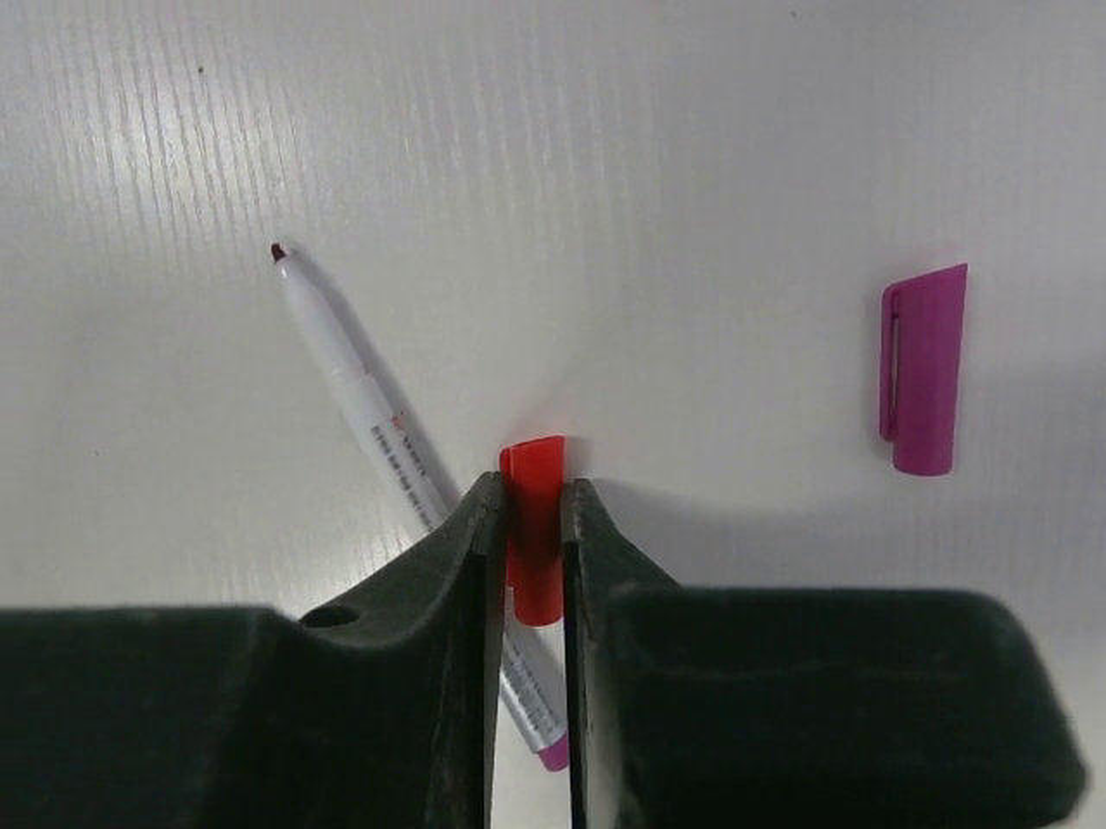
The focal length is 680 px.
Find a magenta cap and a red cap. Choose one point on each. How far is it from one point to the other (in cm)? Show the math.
Magenta cap: pixel (923, 306), depth ≈ 13.1 cm
Red cap: pixel (531, 465), depth ≈ 14.3 cm
Offset across the image ≈ 8.3 cm
Depth offset = 14.3 − 13.1 = 1.2 cm
Total distance = √(offset across the image² + depth offset²) = √(8.3² + 1.2²) = 8.4 cm
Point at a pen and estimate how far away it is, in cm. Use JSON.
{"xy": [367, 410], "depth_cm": 15.0}
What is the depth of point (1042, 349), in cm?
13.9
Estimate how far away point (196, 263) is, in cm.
14.7
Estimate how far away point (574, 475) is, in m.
0.15
